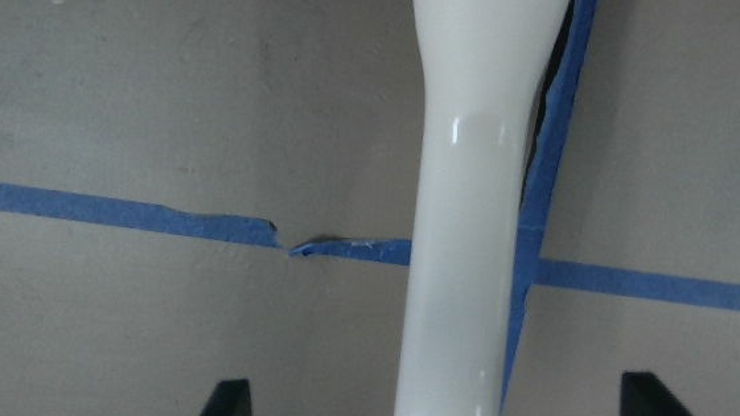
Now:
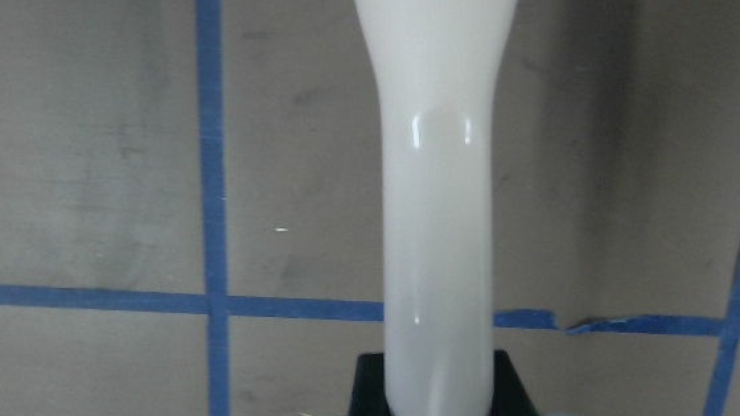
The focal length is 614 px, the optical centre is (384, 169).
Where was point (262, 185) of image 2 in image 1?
out of view
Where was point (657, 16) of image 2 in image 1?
out of view
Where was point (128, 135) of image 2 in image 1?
out of view
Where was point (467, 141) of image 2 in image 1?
moved
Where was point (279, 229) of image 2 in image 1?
out of view
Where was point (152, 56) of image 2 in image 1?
out of view
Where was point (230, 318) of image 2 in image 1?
out of view
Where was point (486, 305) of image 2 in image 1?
moved
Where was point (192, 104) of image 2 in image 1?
out of view
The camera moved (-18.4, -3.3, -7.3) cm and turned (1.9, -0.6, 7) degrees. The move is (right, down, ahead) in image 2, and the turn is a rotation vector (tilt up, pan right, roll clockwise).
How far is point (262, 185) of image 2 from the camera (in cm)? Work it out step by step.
In image 1: out of view, so can't triangulate
Estimated depth ≈ 26.1 cm
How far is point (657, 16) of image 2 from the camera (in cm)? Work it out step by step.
In image 1: out of view, so can't triangulate
Estimated depth ≈ 24.2 cm
